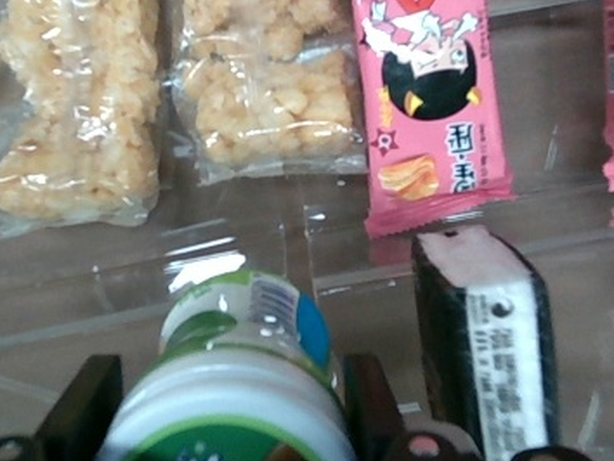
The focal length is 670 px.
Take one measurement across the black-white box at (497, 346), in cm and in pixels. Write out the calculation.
Actual size ≈ 3.8 cm
Edge pixels: (422, 354), (554, 340)
Size in the image = √((554 - 422)² + (354 - 340)²) = 133 px
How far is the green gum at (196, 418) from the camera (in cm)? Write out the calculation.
Actual size ≈ 4.3 cm
Edge pixels: (115, 418), (344, 418)
Size in the image = 344 - 115 = 229 px
Distance from the camera = focal length × actual size / size in the image = 670 × 4.3 / 229 = 12.6 cm
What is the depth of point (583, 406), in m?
0.315
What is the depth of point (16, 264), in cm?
30.6
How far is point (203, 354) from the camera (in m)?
0.135
